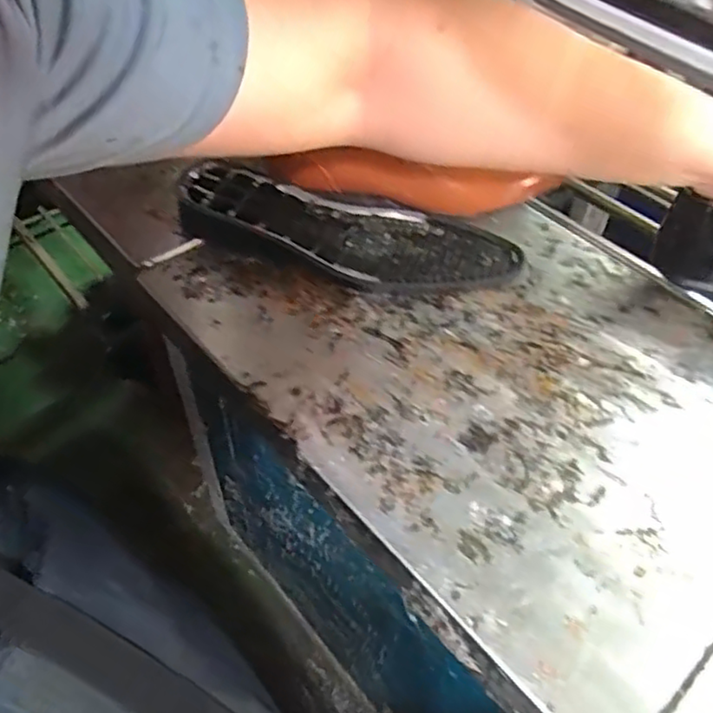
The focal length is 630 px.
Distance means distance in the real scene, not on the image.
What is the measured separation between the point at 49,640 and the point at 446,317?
1.094 feet

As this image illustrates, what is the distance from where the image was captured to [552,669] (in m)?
0.30

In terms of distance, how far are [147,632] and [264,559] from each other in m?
0.54

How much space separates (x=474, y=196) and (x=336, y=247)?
0.13 metres

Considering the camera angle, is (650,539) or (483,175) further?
(483,175)

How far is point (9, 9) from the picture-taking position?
8.96 inches

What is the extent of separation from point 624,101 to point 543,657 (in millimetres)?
290

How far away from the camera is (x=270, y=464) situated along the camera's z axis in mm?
664

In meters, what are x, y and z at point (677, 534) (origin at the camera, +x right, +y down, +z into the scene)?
(0.176, 0.098, 0.347)

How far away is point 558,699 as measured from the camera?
295 millimetres

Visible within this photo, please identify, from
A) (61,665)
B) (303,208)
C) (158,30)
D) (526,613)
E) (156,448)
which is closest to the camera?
(158,30)

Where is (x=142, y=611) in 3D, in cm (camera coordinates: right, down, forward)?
(-15.1, 17.9, 44.5)

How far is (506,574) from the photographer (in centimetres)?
33.1

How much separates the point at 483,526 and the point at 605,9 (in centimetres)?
25.4

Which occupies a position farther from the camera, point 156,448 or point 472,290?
point 156,448

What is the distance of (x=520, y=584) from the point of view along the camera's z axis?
0.33m

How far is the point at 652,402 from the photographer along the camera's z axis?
1.338ft

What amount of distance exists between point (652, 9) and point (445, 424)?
0.852 feet

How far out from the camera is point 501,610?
0.32 meters

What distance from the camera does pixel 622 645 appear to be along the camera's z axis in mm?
309

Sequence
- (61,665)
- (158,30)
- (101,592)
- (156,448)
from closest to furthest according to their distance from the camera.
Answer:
1. (158,30)
2. (61,665)
3. (101,592)
4. (156,448)

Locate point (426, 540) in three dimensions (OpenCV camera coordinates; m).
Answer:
(0.038, 0.100, 0.343)

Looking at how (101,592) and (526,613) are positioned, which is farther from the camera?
(101,592)
